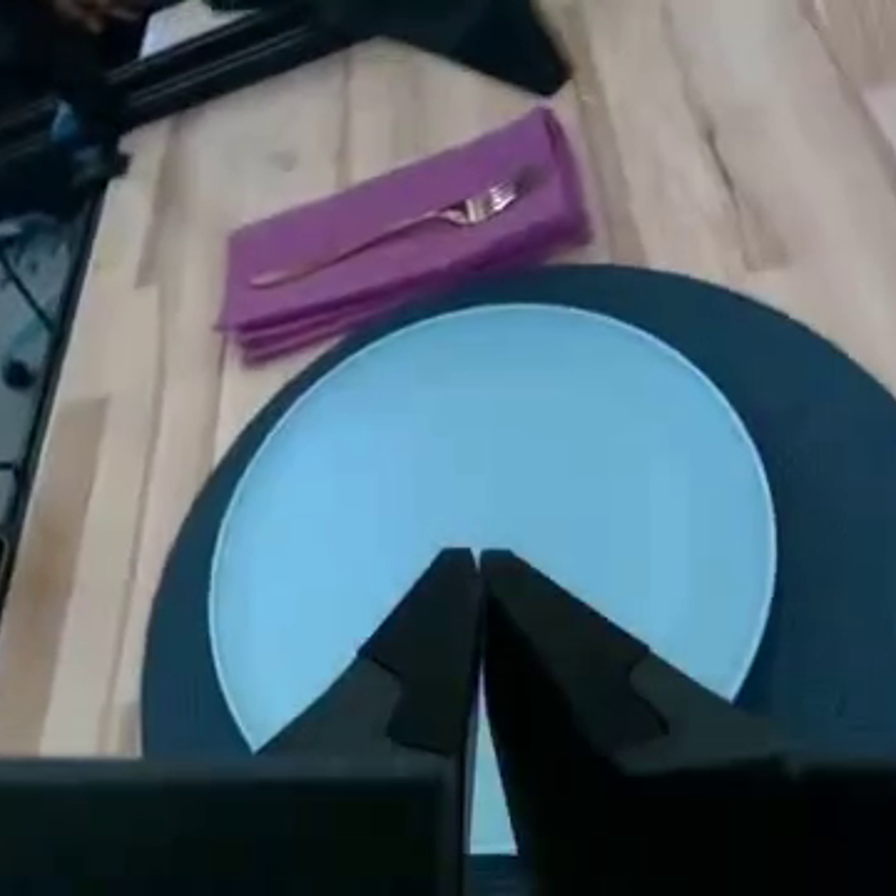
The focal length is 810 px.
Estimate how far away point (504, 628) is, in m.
0.085
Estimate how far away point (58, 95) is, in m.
0.684
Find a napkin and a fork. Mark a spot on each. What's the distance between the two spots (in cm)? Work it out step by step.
Napkin: at (287, 314), depth: about 50.8 cm
Fork: at (479, 207), depth: about 49.1 cm
Difference across the image: about 13.4 cm
Depth difference = 50.8 - 49.1 = 1.7 cm
Distance = sqrt(difference across the image^2 + depth difference^2) = sqrt(13.4^2 + 1.7^2) = 13.5 cm
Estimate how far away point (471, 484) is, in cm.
40.5
